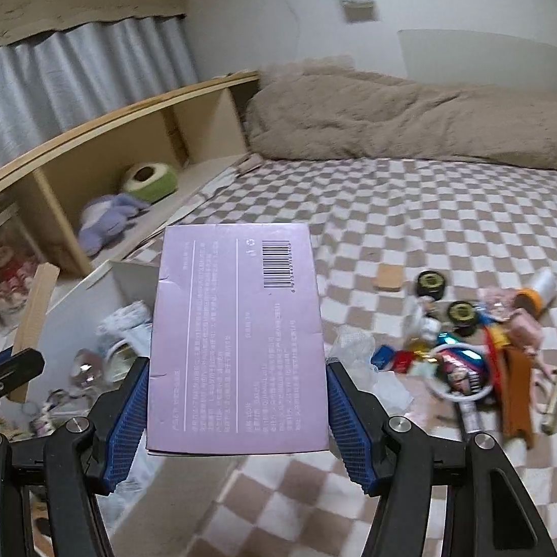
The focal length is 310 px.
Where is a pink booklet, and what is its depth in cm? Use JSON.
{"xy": [236, 379], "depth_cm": 10.4}
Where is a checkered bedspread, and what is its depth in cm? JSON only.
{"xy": [287, 523], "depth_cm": 20.6}
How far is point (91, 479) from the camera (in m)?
0.059
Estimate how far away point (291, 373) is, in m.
0.104
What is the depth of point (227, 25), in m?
0.986
